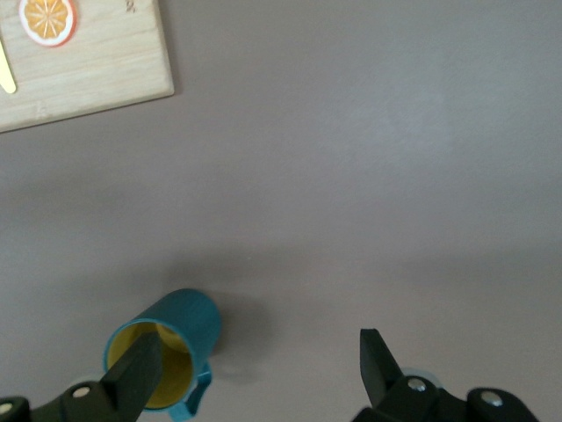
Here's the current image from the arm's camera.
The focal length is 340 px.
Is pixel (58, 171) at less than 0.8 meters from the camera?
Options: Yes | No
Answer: Yes
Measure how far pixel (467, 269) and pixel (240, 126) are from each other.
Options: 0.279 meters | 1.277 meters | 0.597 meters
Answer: 0.279 meters
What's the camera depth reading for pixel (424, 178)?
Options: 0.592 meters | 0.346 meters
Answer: 0.346 meters
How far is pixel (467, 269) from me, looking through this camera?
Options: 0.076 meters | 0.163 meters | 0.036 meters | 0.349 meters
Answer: 0.349 meters
